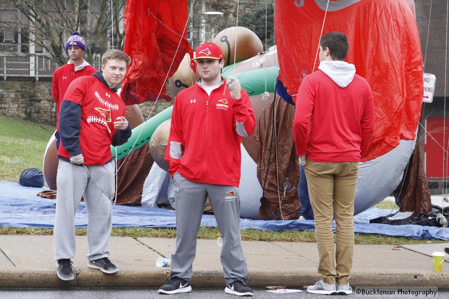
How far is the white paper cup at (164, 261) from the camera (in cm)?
982.2
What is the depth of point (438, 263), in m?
10.29
